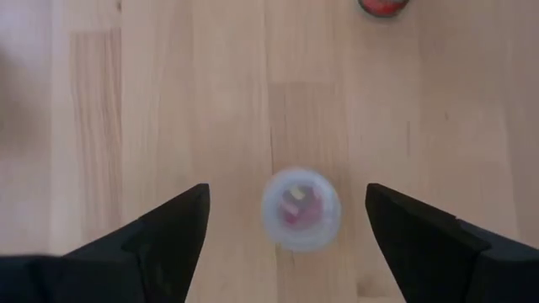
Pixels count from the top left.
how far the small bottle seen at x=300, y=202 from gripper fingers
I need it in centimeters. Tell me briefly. 0.3 cm, roughly.
